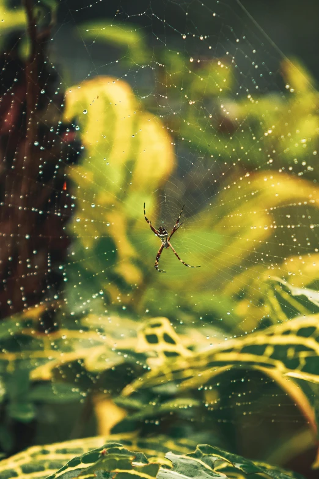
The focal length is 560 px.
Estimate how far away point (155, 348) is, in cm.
31.0
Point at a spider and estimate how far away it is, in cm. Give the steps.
Pixel: (166, 240)
Edge pixels: (144, 203), (165, 271)
Apparent span = √((165 - 144)² + (271 - 203)²) = 71 px
True span ≈ 4.2 cm
Distance from the camera = focal length × true span / apparent span = 560 × 4.2 / 71 = 33.1 cm
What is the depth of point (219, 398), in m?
0.327
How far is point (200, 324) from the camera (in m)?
0.323
